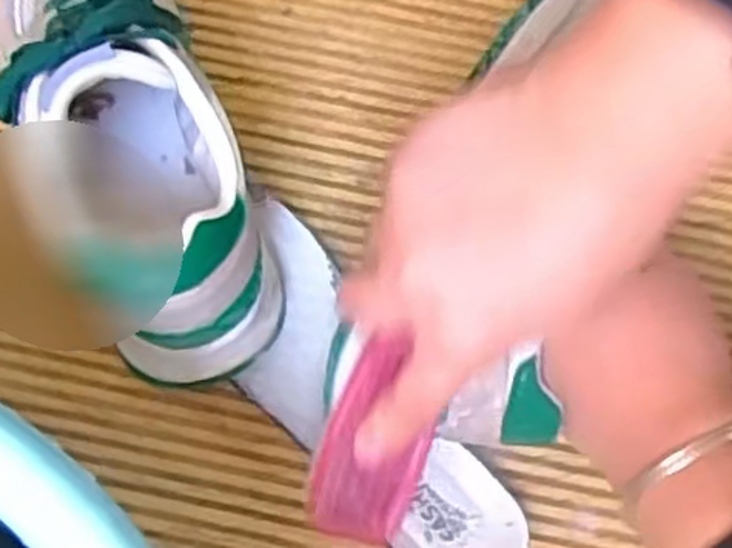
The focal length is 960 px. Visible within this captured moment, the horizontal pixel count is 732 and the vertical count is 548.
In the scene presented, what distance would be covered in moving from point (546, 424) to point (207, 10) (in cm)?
26.9

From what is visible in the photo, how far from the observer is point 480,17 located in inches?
19.84

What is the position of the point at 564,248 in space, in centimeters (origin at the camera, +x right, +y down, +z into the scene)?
(6.1, -0.8, 30.0)

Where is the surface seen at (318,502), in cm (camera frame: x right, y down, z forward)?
(-1.9, 9.0, 38.0)

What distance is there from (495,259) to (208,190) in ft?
0.595

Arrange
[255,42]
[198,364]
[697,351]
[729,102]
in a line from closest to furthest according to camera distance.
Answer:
[729,102] < [697,351] < [198,364] < [255,42]

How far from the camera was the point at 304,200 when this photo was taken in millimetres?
476

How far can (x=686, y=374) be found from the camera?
0.348 metres

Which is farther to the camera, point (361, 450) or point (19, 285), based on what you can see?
point (19, 285)

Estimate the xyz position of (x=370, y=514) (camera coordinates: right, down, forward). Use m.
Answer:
(0.002, 0.095, 0.381)

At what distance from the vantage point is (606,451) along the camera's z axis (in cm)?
35.7

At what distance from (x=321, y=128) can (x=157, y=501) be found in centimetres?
19.8

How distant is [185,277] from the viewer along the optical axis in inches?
14.60

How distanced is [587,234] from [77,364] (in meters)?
0.262

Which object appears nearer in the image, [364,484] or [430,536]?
[364,484]

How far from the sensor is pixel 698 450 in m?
0.332

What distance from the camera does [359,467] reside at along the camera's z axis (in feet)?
1.234

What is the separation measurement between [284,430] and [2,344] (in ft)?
0.463

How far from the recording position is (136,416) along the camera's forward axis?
0.449 m

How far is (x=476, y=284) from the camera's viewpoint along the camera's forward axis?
12.08 inches

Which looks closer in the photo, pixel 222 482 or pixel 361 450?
pixel 361 450

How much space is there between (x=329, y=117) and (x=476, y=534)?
0.213m

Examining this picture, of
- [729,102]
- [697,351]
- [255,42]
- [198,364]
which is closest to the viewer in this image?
[729,102]
